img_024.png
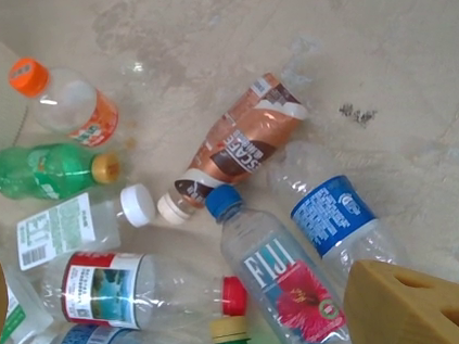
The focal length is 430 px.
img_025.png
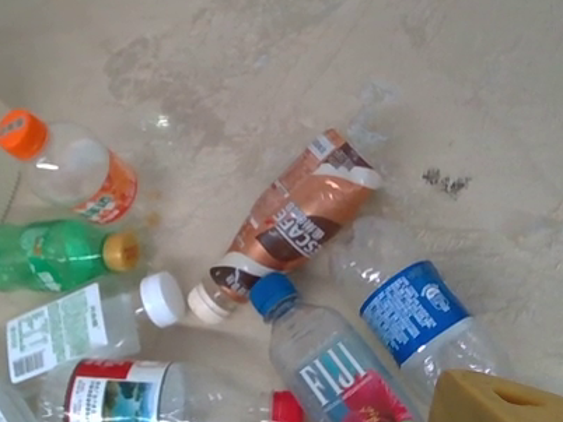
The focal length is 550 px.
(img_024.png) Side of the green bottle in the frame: left.
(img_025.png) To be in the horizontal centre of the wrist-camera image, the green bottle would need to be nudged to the right.
